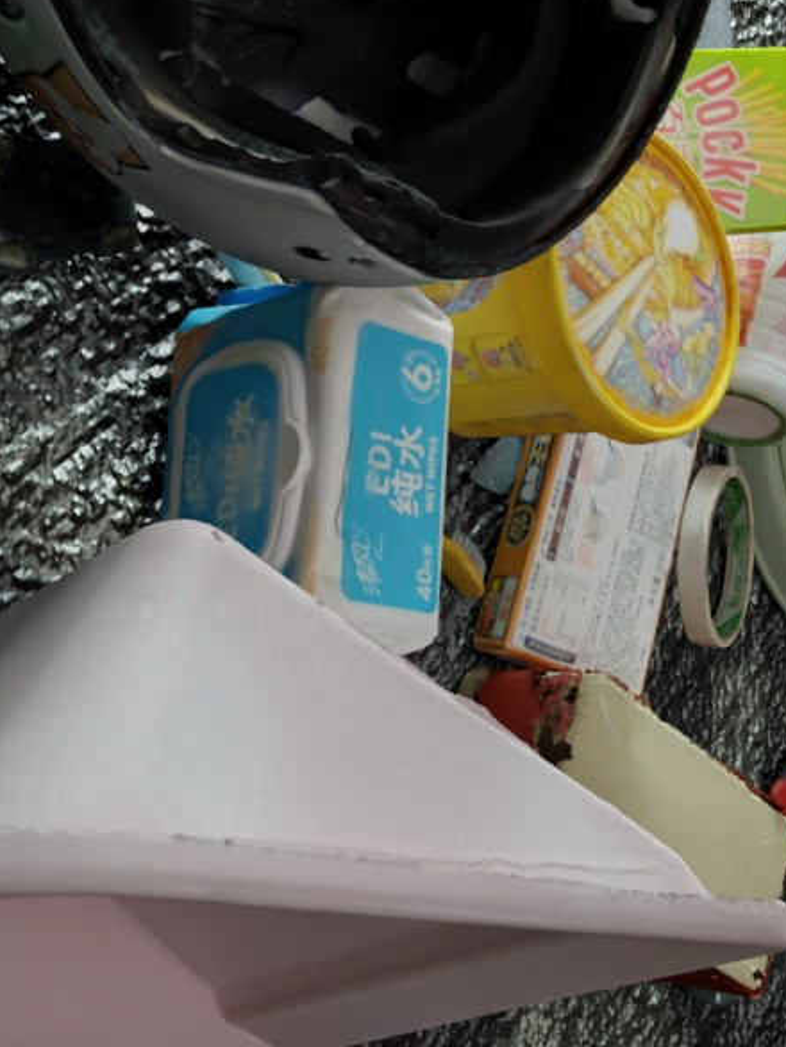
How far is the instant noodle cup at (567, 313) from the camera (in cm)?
63.4
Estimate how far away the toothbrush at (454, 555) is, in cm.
63.0
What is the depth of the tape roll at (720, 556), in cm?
77.0
